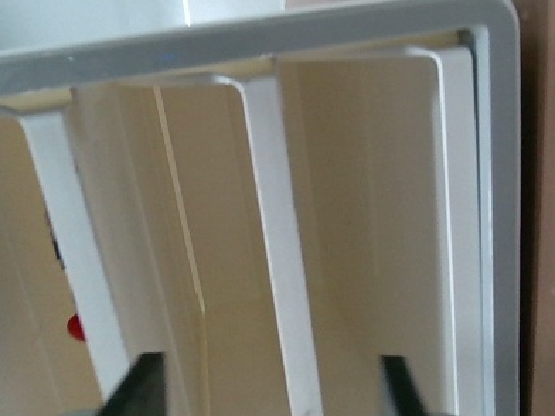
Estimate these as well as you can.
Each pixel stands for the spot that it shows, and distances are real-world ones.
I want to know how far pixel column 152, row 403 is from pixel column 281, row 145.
8.8 centimetres
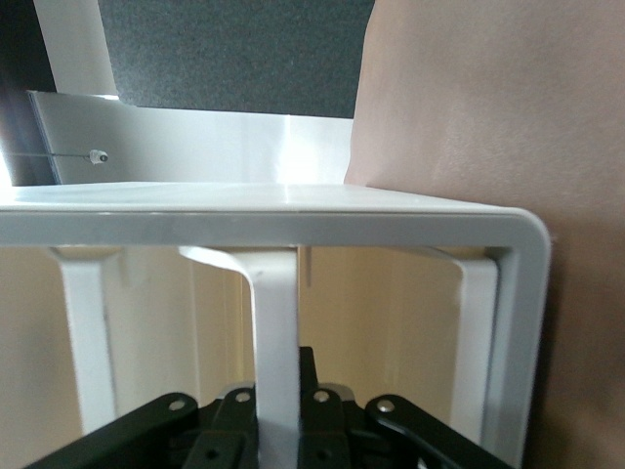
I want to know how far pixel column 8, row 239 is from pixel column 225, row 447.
9.1 centimetres
